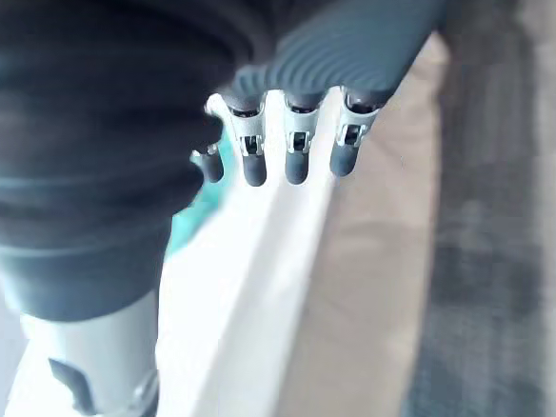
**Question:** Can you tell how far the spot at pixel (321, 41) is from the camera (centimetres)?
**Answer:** About 7.9 centimetres from the camera.

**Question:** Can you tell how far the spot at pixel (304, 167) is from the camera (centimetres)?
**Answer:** About 22.8 centimetres from the camera.

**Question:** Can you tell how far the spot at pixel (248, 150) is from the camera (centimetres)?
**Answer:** About 17.2 centimetres from the camera.

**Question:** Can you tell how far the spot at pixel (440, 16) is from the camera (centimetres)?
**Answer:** About 7.9 centimetres from the camera.

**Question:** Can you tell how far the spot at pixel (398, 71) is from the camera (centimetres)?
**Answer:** About 9.7 centimetres from the camera.

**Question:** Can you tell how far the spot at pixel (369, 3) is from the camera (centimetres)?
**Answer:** About 6.9 centimetres from the camera.

